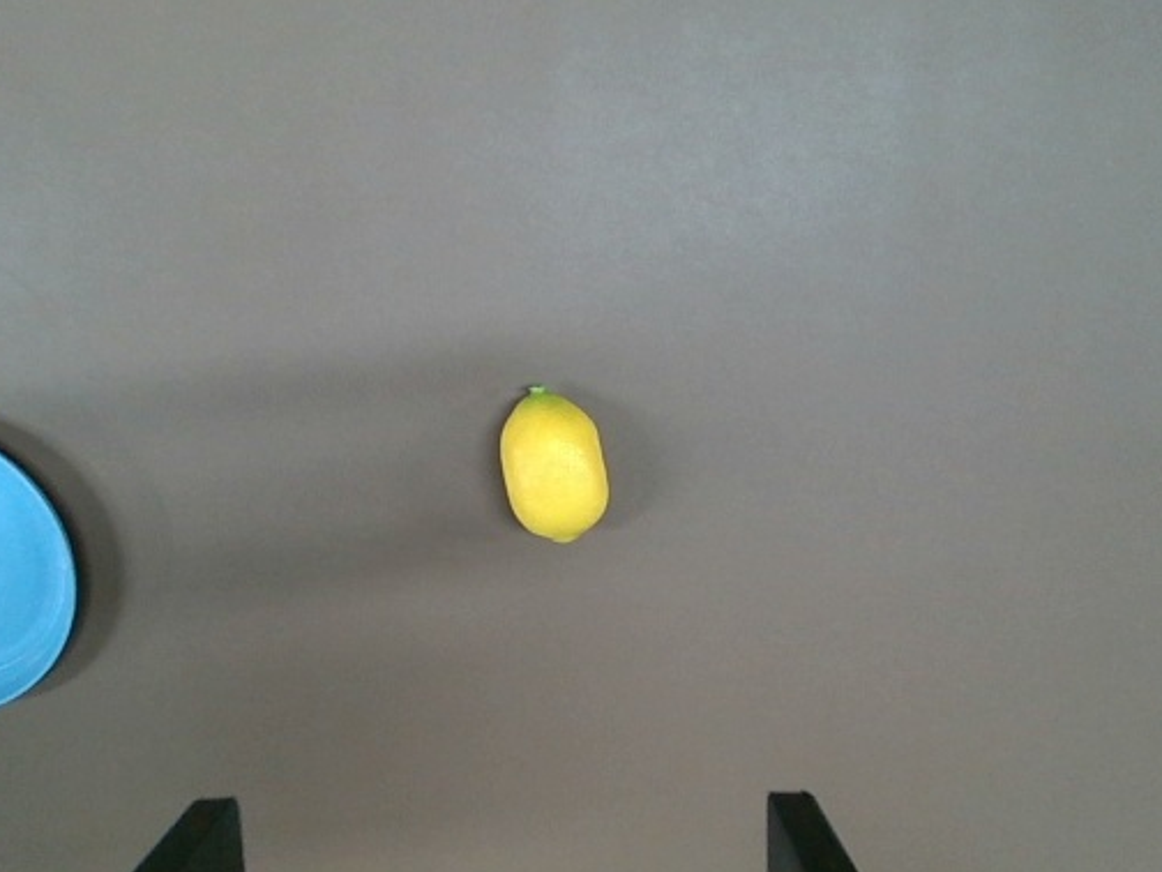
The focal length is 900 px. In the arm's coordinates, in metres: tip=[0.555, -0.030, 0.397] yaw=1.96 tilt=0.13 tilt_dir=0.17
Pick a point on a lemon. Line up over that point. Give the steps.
Lemon: pixel (552, 460)
Spot straight below the gripper: (556, 441)
Error right in the image ≈ -0.003 m
Error up in the image ≈ -0.010 m
Image right, in the arm's axes = (cos(yaw), sin(yaw)) = (cos(1.96), sin(1.96)) = (-0.379, 0.925)
Image up, in the arm's axes = (-sin(yaw), cos(yaw)) = (-0.925, -0.379)
Move = error right × image right + error up × image up = -0.003 × (-0.379, 0.925) + (-0.010) × (-0.925, -0.379) = (0.010, 0.001) m
New position = tip + move = (0.555, -0.030) + (0.010, 0.001) = (0.565, -0.029) m
Length of the move = √(0.010² + 0.001²) = 0.010 m
Already lined up (within 0.02 m)? 0.010 < 0.02, so yes
